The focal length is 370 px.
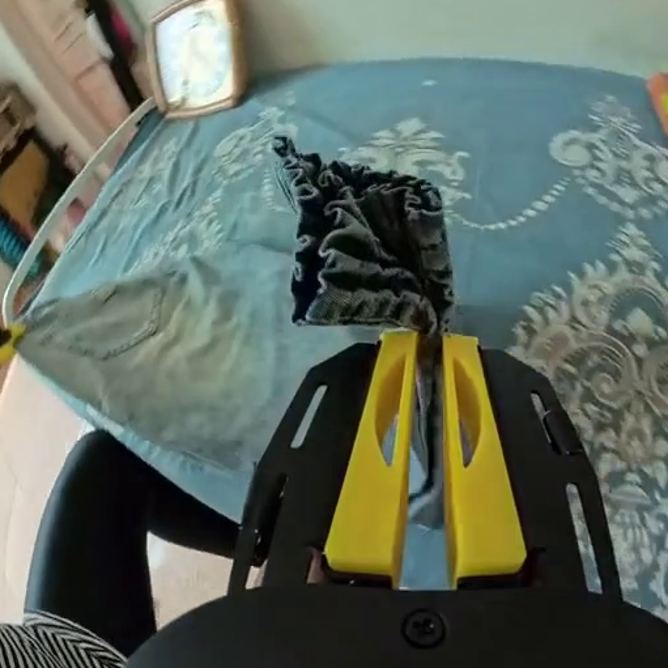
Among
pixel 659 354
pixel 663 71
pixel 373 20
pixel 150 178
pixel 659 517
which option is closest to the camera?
pixel 659 517

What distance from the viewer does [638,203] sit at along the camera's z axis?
0.429 metres

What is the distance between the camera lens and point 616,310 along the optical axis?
381 mm

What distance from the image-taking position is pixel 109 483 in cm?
55.5

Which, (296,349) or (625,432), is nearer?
(625,432)

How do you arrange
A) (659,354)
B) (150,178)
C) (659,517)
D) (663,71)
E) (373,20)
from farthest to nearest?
(150,178)
(373,20)
(663,71)
(659,354)
(659,517)

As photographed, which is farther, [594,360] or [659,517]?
[594,360]

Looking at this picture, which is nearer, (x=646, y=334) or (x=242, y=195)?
(x=646, y=334)

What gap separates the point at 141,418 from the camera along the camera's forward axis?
23.00 inches

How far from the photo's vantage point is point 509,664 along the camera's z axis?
0.112ft

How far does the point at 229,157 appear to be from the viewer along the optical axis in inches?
34.94

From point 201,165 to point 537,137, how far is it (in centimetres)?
82.5

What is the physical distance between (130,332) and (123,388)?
0.109 meters

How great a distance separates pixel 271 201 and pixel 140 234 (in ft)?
1.338

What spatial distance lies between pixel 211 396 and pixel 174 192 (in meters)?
0.635

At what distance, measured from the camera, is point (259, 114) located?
37.04 inches

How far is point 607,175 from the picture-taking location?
1.548 feet

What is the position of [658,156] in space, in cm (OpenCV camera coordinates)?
(57.2, -34.7, 44.8)

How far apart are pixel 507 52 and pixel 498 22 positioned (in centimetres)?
8.4

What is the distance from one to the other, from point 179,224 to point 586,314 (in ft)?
2.790

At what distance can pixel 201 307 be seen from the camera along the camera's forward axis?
637mm

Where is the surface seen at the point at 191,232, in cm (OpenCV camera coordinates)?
(-32.6, -22.4, 79.5)

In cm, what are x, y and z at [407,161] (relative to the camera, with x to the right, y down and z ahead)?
(12.5, -32.8, 64.3)
